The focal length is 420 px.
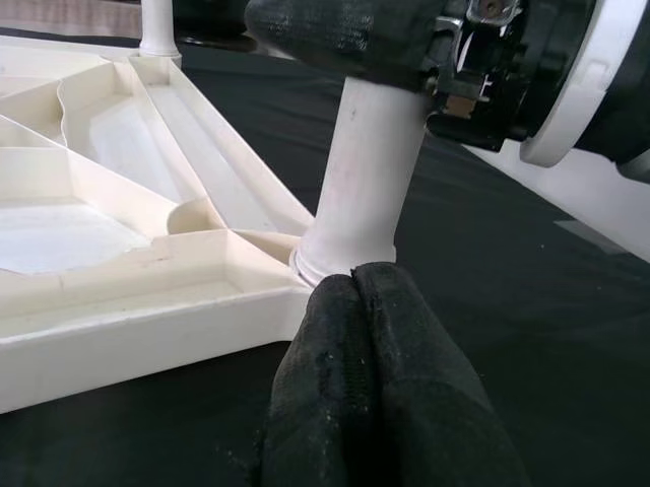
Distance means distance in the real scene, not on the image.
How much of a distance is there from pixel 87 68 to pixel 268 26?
37.4cm

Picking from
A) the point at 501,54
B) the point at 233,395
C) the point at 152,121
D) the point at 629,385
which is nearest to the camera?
the point at 501,54

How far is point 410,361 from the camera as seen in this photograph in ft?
0.203

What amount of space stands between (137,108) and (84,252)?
253mm

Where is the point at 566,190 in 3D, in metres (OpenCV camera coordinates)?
(0.266, -0.062, 0.463)

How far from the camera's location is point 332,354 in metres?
0.064

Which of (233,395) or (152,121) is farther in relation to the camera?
(152,121)

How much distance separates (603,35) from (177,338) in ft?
0.545

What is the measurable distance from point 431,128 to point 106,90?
1.288ft

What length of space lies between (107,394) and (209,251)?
0.070 meters

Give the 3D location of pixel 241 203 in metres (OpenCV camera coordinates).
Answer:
(-0.059, -0.028, 0.280)

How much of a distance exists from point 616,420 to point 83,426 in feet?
0.756

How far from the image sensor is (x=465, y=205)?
1.255 ft

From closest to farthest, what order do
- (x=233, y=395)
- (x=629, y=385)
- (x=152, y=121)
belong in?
1. (x=233, y=395)
2. (x=629, y=385)
3. (x=152, y=121)

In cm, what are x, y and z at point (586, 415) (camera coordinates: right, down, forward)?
(12.2, 8.1, 19.7)

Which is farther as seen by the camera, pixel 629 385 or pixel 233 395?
pixel 629 385

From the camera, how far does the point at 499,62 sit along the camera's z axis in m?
0.118

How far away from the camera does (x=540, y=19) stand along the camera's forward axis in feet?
0.365

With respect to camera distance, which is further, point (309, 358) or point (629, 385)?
point (629, 385)

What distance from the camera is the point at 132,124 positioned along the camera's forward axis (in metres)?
0.368

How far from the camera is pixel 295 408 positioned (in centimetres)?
6.0

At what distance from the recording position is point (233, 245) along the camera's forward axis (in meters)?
0.192

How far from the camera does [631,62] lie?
0.108m
